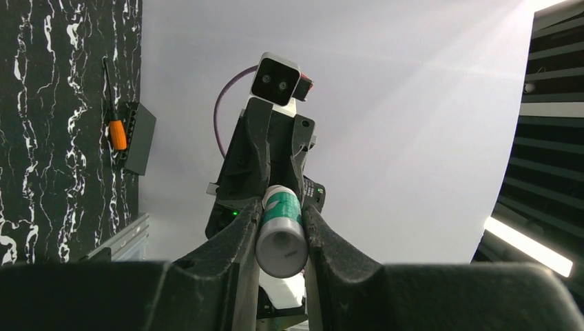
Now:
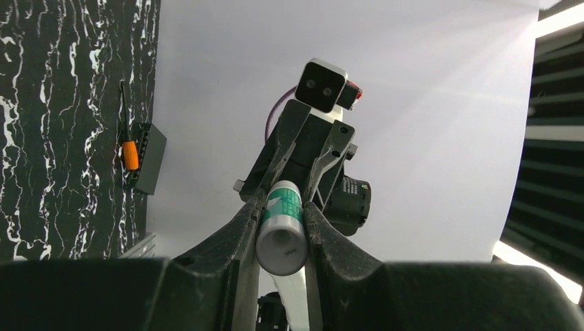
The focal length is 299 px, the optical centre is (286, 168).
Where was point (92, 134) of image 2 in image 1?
[75, 113]
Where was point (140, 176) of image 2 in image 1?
[129, 156]
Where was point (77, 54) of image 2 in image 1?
[52, 28]
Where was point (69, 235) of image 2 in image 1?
[57, 215]
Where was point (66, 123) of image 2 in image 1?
[45, 101]
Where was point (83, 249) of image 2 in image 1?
[73, 230]
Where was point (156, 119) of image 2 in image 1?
[144, 98]
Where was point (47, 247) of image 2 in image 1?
[34, 227]
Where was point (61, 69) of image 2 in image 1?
[36, 44]
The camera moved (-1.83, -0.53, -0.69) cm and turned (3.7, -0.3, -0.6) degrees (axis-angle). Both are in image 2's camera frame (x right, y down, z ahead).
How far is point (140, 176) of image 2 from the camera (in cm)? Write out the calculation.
In image 1: (129, 156)
Lens distortion: small
Without the rotation = (129, 156) rotated by (-3.7, 0.3, 0.6) degrees = (131, 174)
Disparity in x = 131 − 140 = -9 px, too small to triangulate
Depth ≈ 69.0 cm
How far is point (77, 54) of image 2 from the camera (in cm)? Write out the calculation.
In image 1: (52, 28)
Lens distortion: small
Without the rotation = (52, 28) rotated by (-3.7, 0.3, 0.6) degrees = (62, 49)
Disparity in x = 62 − 77 = -15 px
Pixels from centre = 62 − 286 = -224 px
Depth = (focal length × move right − pixels from centre × move ahead) ÷ disparity = (299 × (-1.83) − (-224) × (-0.69)) ÷ (-15) = (-547.17 − 154.56) ÷ (-15) = -701.73 ÷ (-15) = 46.8 cm
